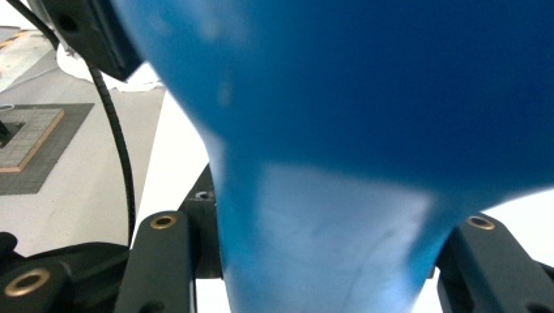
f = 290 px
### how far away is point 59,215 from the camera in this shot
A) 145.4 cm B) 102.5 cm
B

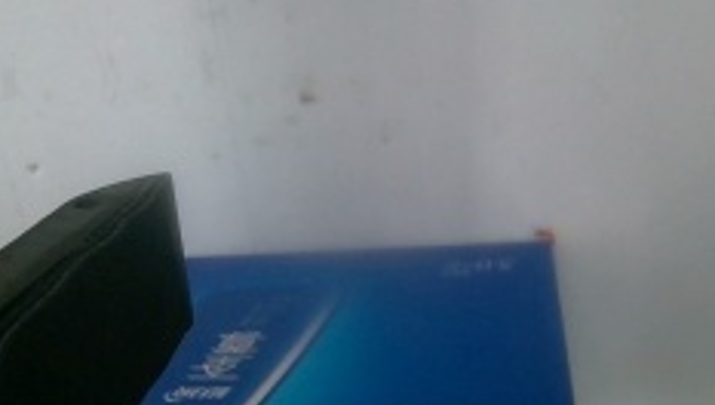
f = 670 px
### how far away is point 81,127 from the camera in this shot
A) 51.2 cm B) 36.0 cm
B

